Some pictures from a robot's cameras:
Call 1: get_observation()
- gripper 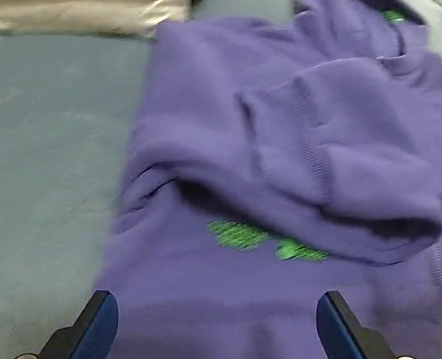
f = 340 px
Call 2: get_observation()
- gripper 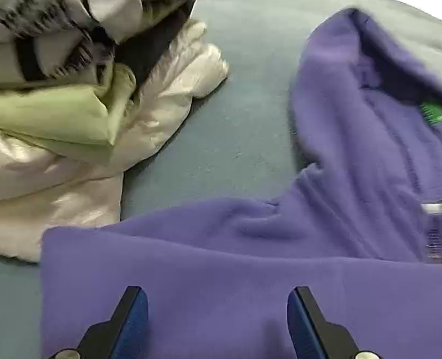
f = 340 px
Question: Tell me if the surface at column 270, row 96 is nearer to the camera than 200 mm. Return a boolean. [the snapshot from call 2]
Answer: False

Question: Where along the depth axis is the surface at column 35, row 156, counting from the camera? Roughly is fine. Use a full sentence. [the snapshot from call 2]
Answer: The surface at column 35, row 156 is at a depth of 142 mm.

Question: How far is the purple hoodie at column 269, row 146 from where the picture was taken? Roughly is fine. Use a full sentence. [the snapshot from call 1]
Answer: The distance from the camera to the purple hoodie at column 269, row 146 is 202 mm.

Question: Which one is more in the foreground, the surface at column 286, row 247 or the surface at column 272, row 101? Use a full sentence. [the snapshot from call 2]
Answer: Looking at the surface at column 286, row 247 and the surface at column 272, row 101, what sits nearer the lens is the surface at column 286, row 247.

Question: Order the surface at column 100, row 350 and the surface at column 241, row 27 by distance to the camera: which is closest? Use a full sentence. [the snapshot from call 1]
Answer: In the depth comparison of the surface at column 100, row 350 and the surface at column 241, row 27, the closer one is the surface at column 100, row 350.

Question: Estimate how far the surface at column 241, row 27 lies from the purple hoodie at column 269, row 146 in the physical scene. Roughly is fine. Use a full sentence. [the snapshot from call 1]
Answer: The distance of the purple hoodie at column 269, row 146 from the surface at column 241, row 27 is about 171 mm.

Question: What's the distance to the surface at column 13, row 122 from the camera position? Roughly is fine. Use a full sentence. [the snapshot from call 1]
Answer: From where the picture was taken, the surface at column 13, row 122 is about 205 mm away.

